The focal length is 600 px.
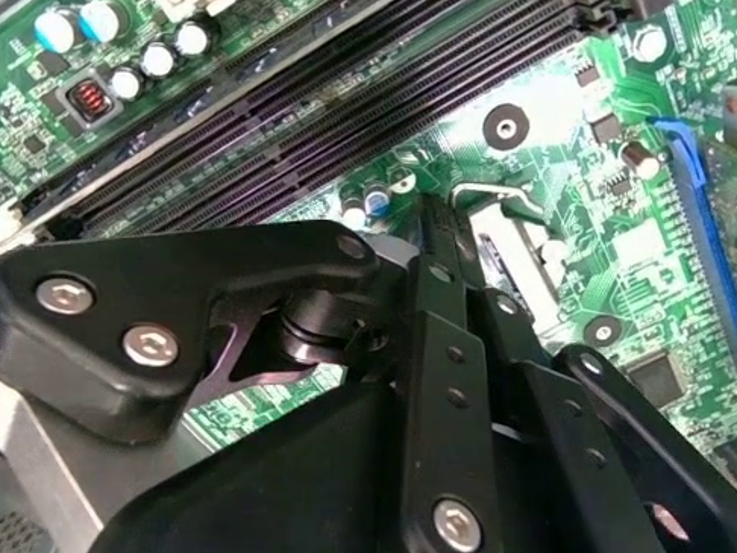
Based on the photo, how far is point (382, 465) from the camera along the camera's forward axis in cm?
7.5

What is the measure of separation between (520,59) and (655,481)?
0.09m

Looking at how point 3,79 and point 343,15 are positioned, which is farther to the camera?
point 3,79

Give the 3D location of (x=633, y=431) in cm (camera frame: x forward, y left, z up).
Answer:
(10.5, -4.7, -2.8)

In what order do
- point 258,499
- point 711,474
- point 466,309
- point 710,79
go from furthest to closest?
point 710,79
point 466,309
point 711,474
point 258,499

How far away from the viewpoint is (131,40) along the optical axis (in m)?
0.14

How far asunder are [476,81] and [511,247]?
1.86 inches

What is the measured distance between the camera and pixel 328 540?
0.209 ft

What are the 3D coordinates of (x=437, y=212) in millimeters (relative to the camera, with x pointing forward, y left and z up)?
(149, -17, 16)

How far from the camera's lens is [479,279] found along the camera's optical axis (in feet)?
0.44

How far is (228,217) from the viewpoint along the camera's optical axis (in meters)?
0.15

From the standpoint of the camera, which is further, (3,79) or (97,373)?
(3,79)

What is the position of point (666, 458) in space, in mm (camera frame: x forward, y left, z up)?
(100, -51, -31)

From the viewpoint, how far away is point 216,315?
0.300 feet

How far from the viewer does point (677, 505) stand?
0.10 meters

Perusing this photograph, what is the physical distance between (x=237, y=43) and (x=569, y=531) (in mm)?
119

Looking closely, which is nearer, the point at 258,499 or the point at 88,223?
the point at 258,499

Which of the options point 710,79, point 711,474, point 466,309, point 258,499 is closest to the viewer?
point 258,499

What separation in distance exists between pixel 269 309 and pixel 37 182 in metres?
0.08

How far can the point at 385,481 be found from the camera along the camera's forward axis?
0.07 metres

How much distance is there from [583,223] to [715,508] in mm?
91

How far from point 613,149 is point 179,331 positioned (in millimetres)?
125

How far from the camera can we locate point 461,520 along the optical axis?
0.07 metres
